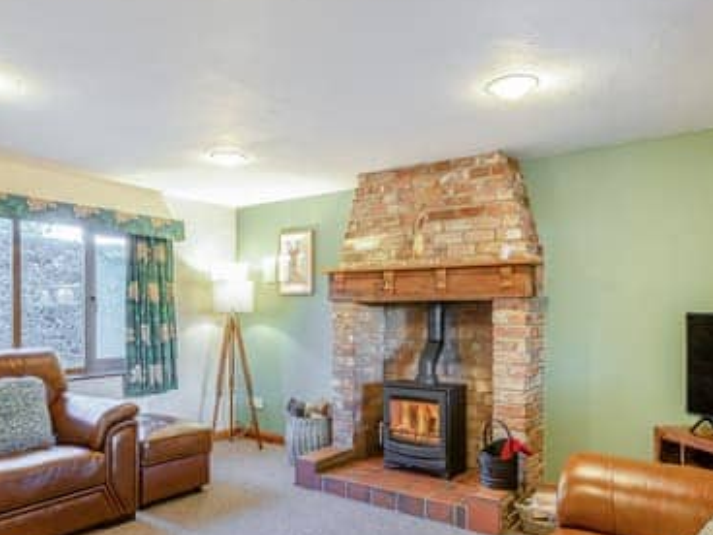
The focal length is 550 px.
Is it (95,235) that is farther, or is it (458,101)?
(95,235)

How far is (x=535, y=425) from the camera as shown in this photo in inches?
144

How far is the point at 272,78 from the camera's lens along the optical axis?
2.60 m

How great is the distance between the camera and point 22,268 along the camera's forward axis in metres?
3.98

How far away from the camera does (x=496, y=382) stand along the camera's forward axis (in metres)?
3.65

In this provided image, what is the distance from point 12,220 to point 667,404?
4.61m

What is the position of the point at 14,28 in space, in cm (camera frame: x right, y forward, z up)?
(-131, 210, 91)

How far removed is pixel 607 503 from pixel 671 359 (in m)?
1.84

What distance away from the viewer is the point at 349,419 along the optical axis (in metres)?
4.19

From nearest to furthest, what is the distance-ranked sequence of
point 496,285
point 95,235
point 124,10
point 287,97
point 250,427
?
1. point 124,10
2. point 287,97
3. point 496,285
4. point 95,235
5. point 250,427

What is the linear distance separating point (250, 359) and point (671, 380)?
11.6 feet

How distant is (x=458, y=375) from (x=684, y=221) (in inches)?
69.8

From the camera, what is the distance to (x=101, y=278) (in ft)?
14.7

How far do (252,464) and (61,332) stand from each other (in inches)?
73.3

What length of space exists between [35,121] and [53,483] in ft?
6.61

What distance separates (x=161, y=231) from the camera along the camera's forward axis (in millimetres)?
4731

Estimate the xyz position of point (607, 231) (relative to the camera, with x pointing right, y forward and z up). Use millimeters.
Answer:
(1620, 3722, 214)

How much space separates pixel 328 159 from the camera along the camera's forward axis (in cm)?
396

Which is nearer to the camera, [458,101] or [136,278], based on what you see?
[458,101]

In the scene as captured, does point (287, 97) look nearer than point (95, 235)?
Yes

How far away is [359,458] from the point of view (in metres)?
4.13

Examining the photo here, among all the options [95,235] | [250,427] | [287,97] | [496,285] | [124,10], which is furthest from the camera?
[250,427]

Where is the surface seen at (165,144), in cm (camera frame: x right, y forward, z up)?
(-125, 355, 78)
